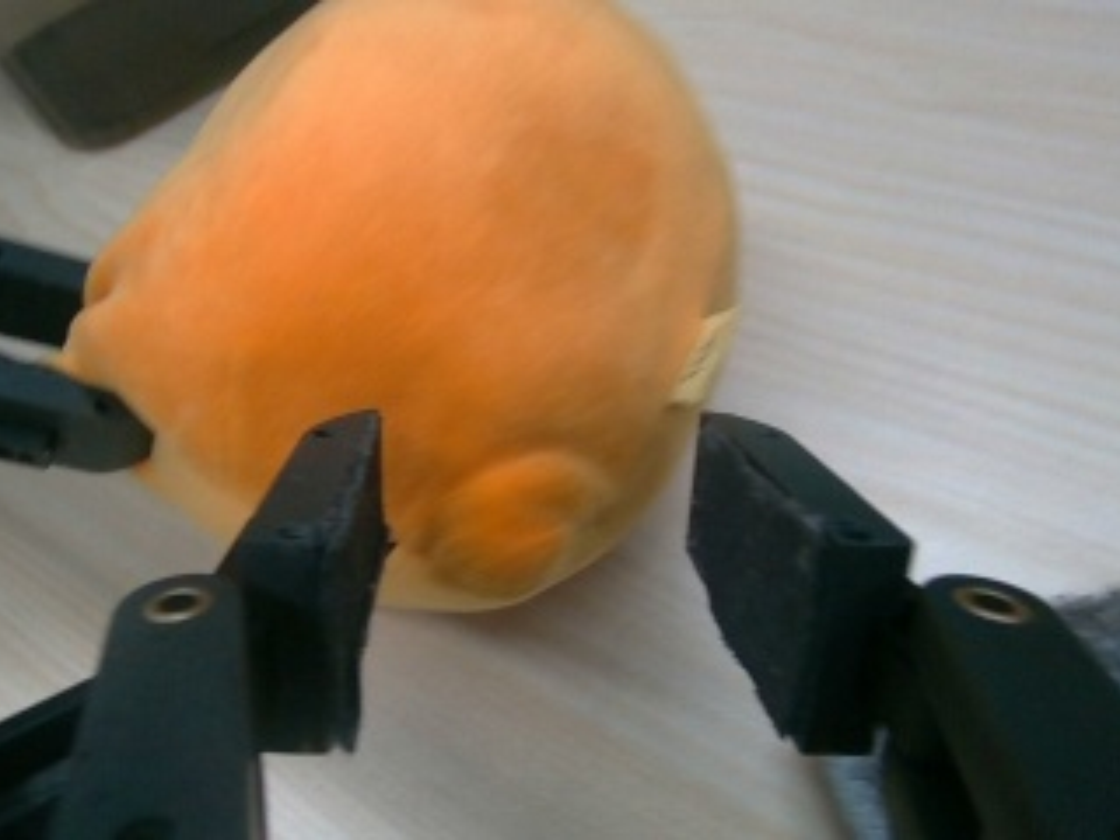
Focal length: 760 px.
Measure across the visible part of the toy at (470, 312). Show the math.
Physical size ≈ 10.6 cm
Endpoints: (213, 115), (671, 467)
Apparent size = √((671 - 213)² + (467 - 115)²) = 578 px
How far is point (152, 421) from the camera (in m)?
0.139
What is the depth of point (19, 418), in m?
0.140
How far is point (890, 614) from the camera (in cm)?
7.1
